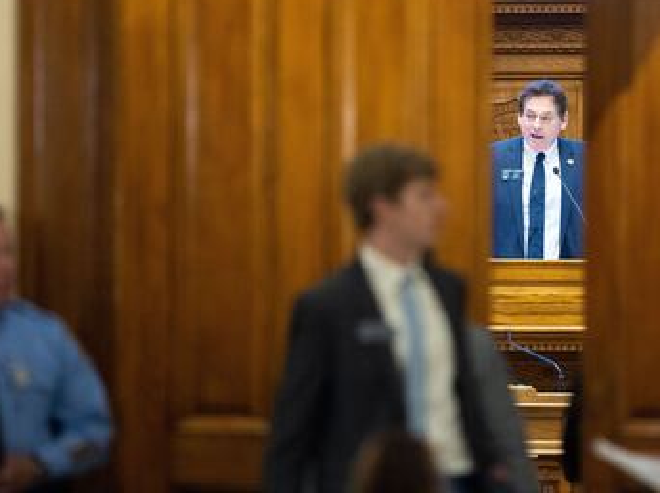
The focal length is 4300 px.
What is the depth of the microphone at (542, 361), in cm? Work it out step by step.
Edges: (500, 339), (575, 360)
Physical size across the line of sight ≈ 30.7 cm
Size in the image = √((575 − 500)² + (360 − 339)²) = 78 px
Distance = focal length × physical size / size in the image = 4300 × 30.7 / 78 = 1692.4 cm
